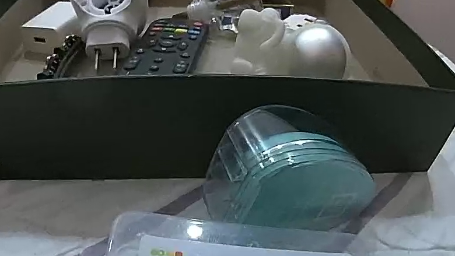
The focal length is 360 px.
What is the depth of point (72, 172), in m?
0.157
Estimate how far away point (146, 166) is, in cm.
15.8
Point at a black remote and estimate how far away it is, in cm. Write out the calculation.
Position in the image: (168, 48)
Edge pixels: (131, 46), (202, 46)
Size in pixels = 202 − 131 = 71 px
Real size ≈ 4.6 cm
Distance = focal length × real size ÷ size in pixels = 360 × 4.6 ÷ 71 = 23.3 cm
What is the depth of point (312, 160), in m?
0.120
